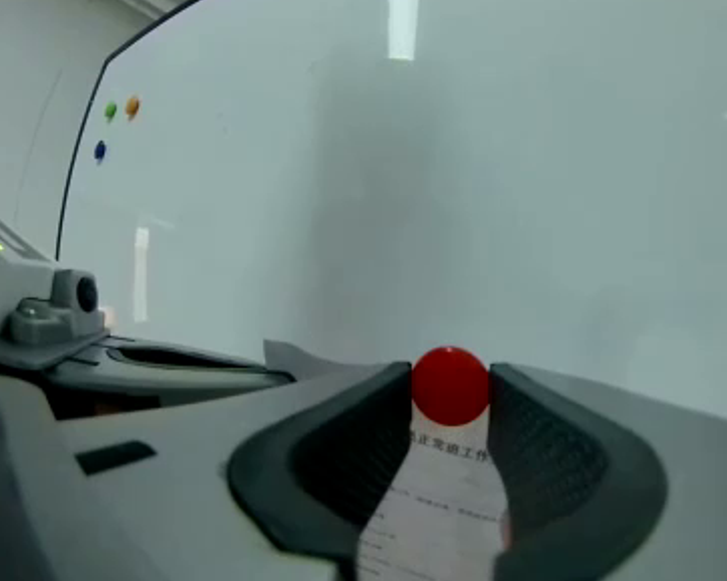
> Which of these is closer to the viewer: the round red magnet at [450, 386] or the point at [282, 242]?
Of the point at [282, 242] and the round red magnet at [450, 386], the one nearer the lens is the round red magnet at [450, 386].
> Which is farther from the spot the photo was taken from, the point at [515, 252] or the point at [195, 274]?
Comparing the point at [515, 252] with the point at [195, 274], the object at greater depth is the point at [195, 274].
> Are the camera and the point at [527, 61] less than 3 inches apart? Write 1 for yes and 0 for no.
0
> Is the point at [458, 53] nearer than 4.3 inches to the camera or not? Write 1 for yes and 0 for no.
0
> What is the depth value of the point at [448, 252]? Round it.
The depth of the point at [448, 252] is 7 inches.
